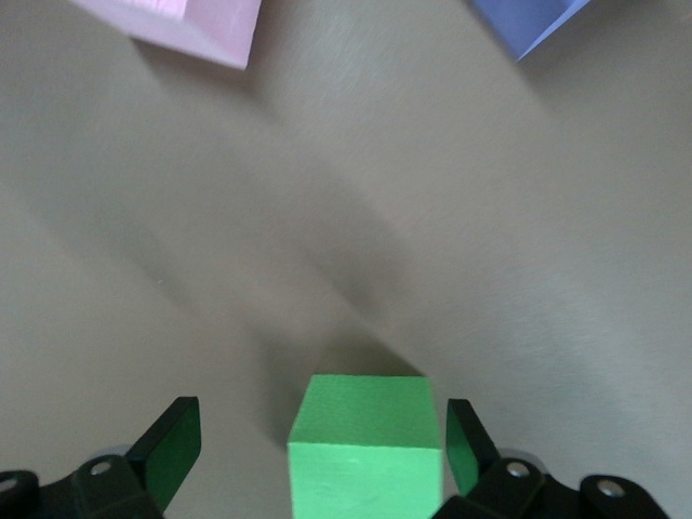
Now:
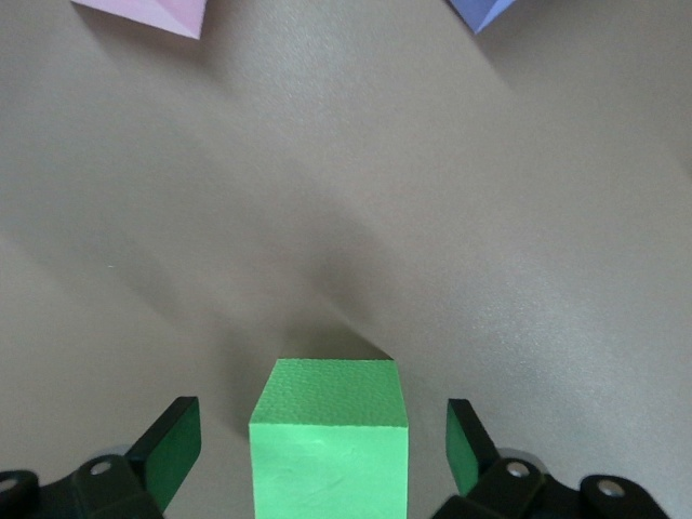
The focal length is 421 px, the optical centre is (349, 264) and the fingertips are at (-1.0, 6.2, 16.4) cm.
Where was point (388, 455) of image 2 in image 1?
[420, 476]
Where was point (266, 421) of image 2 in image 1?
[304, 440]
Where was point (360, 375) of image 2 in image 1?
[394, 393]
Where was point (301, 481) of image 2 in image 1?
[337, 497]
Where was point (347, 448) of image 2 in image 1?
[381, 467]
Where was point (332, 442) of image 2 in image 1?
[367, 461]
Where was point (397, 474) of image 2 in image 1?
[429, 493]
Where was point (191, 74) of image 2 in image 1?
[239, 101]
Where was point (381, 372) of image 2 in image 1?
[414, 390]
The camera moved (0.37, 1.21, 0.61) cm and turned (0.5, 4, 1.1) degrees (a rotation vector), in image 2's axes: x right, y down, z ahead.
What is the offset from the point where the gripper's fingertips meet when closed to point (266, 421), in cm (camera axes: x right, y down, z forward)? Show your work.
Same point in image 1: (304, 440)
Lens distortion: small
With the camera's turn undone = (304, 440) rotated by (-0.5, -4, -1.1) degrees = (277, 447)
Shift in y = 447 - 421 = 26 px
Pixels from centre = 447 - 264 = 183 px
Depth = (focal length · move down - pixels from centre · move ahead) / shift = (421 · 1.21 - 183 · 0.61) / 26 = (509.41 - 111.63) / 26 = 397.78 / 26 = 15.3 cm
Right of the camera = (x - centre x) · depth / focal length = (266 - 349) · 15.3 / 421 = -3.0 cm
Down from the camera = (y - centre y) · depth / focal length = (421 - 264) · 15.3 / 421 = 5.7 cm
From the fingertips = (right, down, depth) - fingertips = (-3.0, 5.7, 15.3) - (-1.0, 6.2, 16.4) = (-2.0, -0.5, -1.1) cm
Between the fingers? yes
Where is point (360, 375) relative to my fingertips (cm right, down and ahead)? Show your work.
Same point in image 1: (394, 393)
Lens distortion: small
With the camera's turn undone = (394, 393) rotated by (-0.5, -4, -1.1) degrees = (367, 396)
Shift in y = 396 - 375 = 21 px
Pixels from centre = 396 - 264 = 132 px
Depth = (focal length · move down - pixels from centre · move ahead) / shift = (421 · 1.21 - 132 · 0.61) / 21 = (509.41 - 80.52) / 21 = 428.89 / 21 = 20.4 cm
Right of the camera = (x - centre x) · depth / focal length = (360 - 349) · 20.4 / 421 = 0.5 cm
Down from the camera = (y - centre y) · depth / focal length = (375 - 264) · 20.4 / 421 = 5.4 cm
From the fingertips = (right, down, depth) - fingertips = (0.5, 5.4, 20.4) - (-1.0, 6.2, 16.4) = (1.5, -0.8, 4.0) cm
Between the fingers? no
